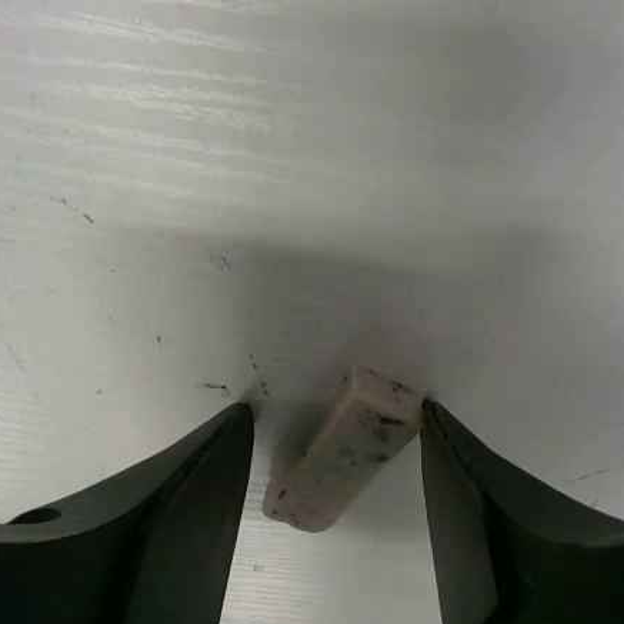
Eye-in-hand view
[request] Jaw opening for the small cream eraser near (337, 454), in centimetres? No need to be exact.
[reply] 2 cm.
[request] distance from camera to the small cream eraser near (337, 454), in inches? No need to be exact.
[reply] 6 in.
